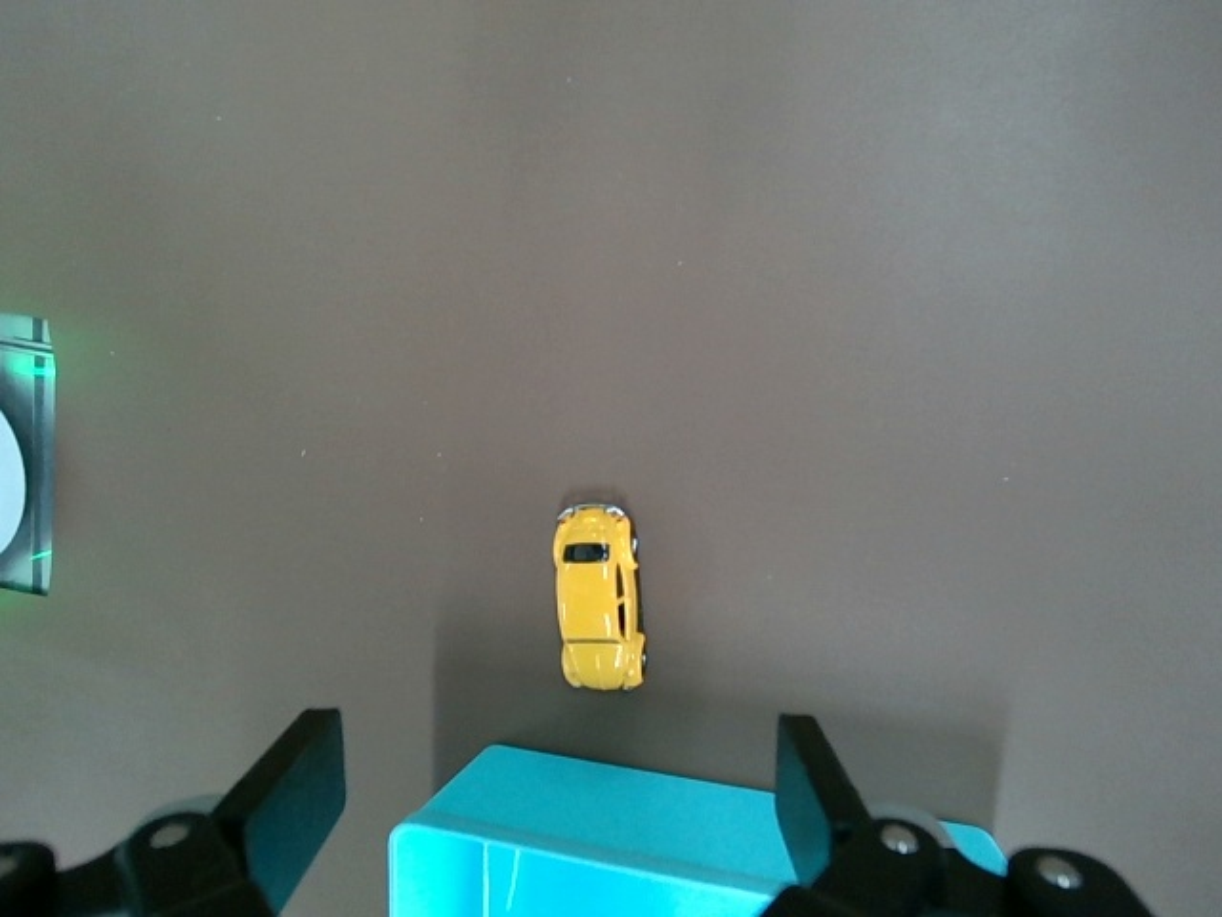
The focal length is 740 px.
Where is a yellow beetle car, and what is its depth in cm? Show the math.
Location: (596, 539)
Endpoints: (592, 506), (606, 688)
Size in pixels = sqrt((606 - 592)**2 + (688 - 506)**2) = 183 px
Real size ~ 10.4 cm
Depth = focal length * real size / size in pixels = 740 * 10.4 / 183 = 42.1 cm
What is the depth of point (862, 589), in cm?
40.3
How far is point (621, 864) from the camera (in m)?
0.34
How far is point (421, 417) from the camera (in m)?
0.45
